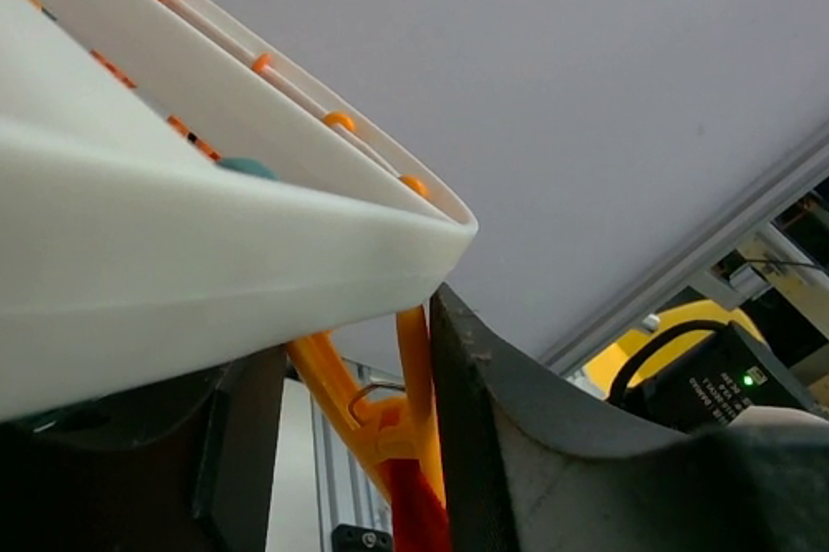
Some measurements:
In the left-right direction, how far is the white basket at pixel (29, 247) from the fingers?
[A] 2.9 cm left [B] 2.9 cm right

[A]

